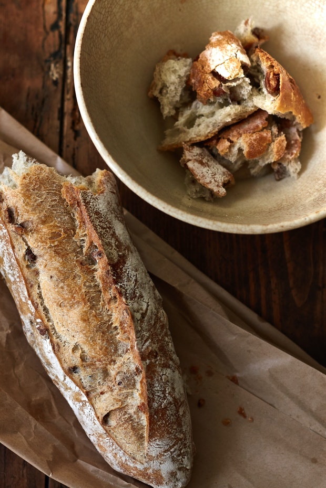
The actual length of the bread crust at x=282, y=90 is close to 6 cm.
